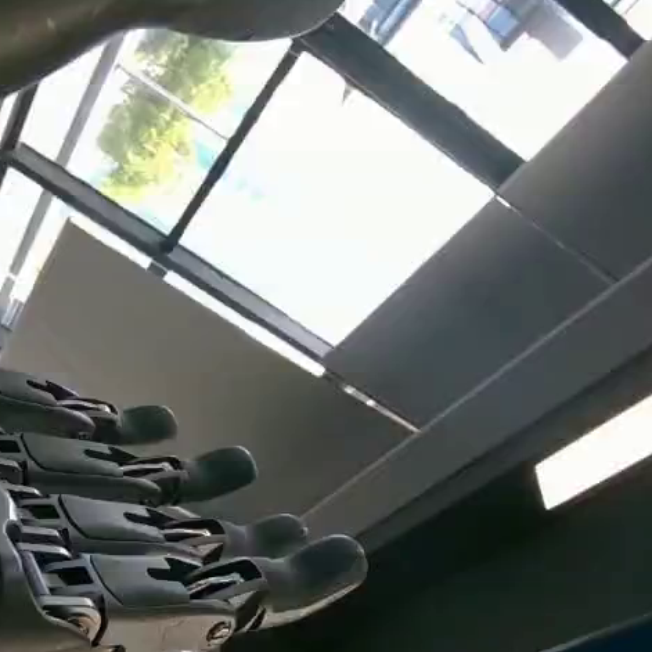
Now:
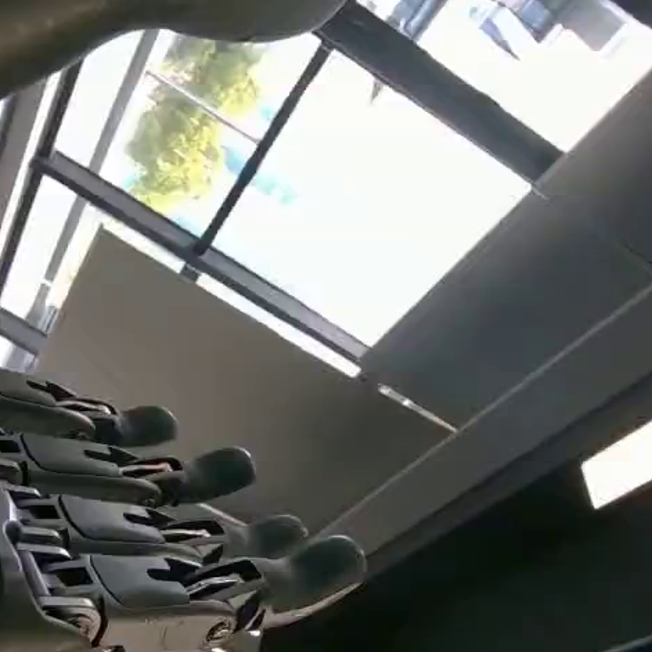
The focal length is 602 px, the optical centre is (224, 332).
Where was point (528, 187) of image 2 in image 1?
[490, 194]
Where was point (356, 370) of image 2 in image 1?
[321, 369]
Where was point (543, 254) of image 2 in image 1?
[504, 258]
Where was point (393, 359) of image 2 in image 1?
[356, 358]
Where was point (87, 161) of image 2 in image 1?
[55, 154]
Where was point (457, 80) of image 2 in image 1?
[425, 85]
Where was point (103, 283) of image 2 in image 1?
[71, 278]
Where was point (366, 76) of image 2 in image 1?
[336, 78]
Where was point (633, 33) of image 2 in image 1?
[592, 46]
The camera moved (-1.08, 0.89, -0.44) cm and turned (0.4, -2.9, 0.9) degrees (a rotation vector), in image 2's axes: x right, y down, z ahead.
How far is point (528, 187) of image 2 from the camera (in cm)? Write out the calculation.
Same point in image 1: (490, 194)
Lens distortion: small
With the camera's turn undone = (490, 194) rotated by (-0.4, 2.9, -0.9) degrees = (525, 191)
Shift in y = 191 − 187 = 4 px, too small to triangulate
Depth by eye ≈ 232.1 cm
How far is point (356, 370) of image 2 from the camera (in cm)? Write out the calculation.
Same point in image 1: (321, 369)
Lens distortion: small
With the camera's turn undone = (321, 369) rotated by (-0.4, 2.9, -0.9) degrees = (353, 372)
Shift in x = 353 − 356 = -3 px, too small to triangulate
Depth by eye ≈ 289.5 cm
